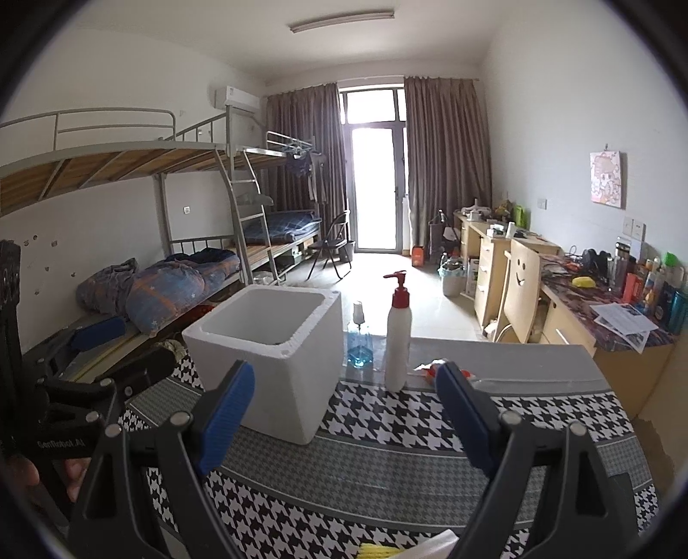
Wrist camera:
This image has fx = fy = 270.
How far back from the lens is pixel (278, 437)? In feet, please. Round it.
=> The camera is 1 foot from pixel (278, 437).
Camera distance of pixel (290, 126)? In feet, please. Round it.
=> 11 feet, roughly.
Any idea how far pixel (217, 96) is from pixel (290, 126)? In feet, please. Round it.
=> ~4 feet
How far does pixel (441, 207) lie from the point of view of this shot? In feet, please. Round it.
=> 11 feet, roughly.
From this vantage point, how far off is pixel (217, 96)? In feet, please. Round it.
=> The depth is 8 feet.
Pixel (173, 186) — depth? In feet, please. Round it.
=> Its depth is about 7 feet.
